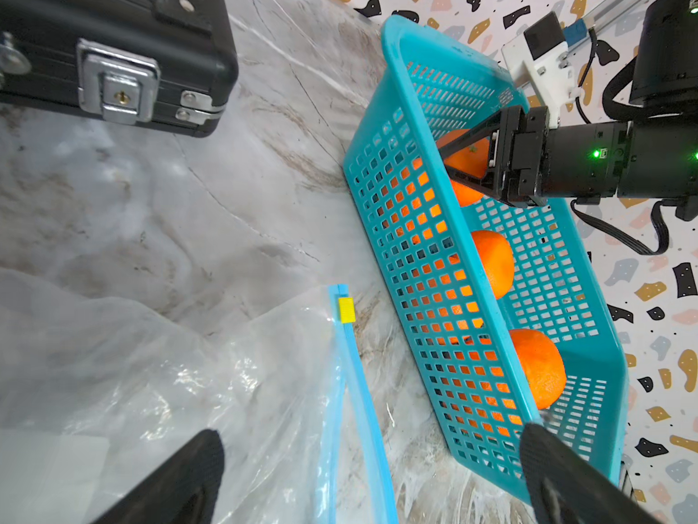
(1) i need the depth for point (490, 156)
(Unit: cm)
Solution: 23.8 cm or so.
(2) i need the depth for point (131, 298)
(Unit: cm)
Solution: 15.8 cm or so.
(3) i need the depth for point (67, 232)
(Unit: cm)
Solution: 15.1 cm or so.
